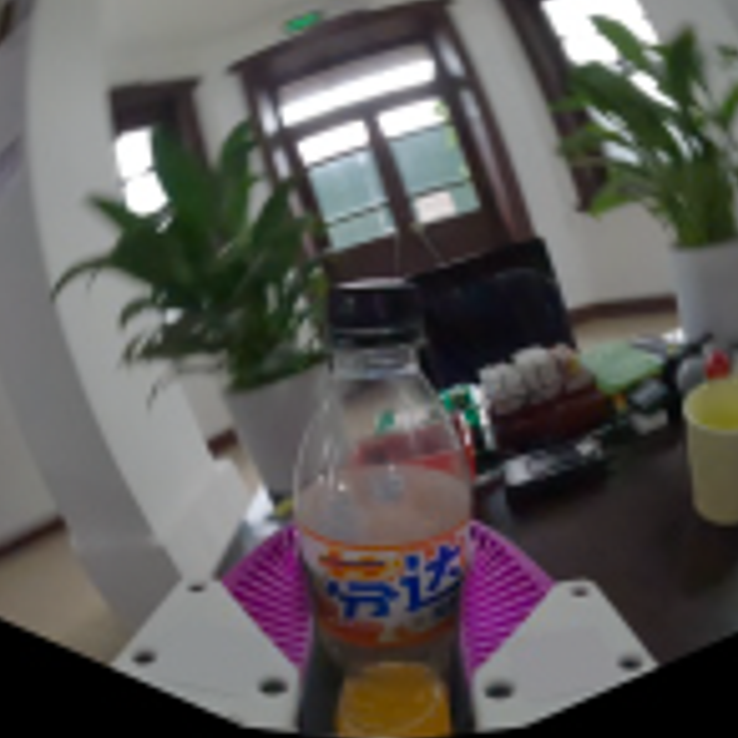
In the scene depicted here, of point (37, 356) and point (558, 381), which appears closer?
point (558, 381)

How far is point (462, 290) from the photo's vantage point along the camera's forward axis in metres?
1.031

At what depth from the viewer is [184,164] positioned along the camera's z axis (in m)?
0.483

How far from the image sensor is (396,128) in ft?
11.043

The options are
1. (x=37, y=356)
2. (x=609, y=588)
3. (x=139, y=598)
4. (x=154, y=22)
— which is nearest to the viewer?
(x=609, y=588)

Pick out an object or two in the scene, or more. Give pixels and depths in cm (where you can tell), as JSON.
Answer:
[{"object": "dark-framed glazed door", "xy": [366, 144], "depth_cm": 343.1}, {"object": "white pot", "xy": [715, 290], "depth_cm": 49.2}, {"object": "large leafy green potted plant", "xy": [214, 275], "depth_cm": 52.0}, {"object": "blue-and-white label", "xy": [391, 588]}, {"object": "small translucent yellow-green plastic cup", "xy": [735, 447], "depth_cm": 21.9}]

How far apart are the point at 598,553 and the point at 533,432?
0.213 metres

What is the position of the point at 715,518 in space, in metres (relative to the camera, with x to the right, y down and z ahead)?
(0.272, 0.125, 0.252)

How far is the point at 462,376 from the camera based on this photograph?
3.481ft

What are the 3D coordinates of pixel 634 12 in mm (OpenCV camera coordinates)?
(1960, -2622, 1945)

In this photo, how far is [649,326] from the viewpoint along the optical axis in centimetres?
274.1

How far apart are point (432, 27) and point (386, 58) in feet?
1.656

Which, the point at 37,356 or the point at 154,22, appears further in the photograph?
the point at 154,22

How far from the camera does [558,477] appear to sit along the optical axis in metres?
0.402

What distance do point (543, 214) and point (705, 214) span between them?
2876mm

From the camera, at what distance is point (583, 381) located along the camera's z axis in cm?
52.3

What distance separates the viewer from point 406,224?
11.816 feet

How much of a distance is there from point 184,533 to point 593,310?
3.285 m
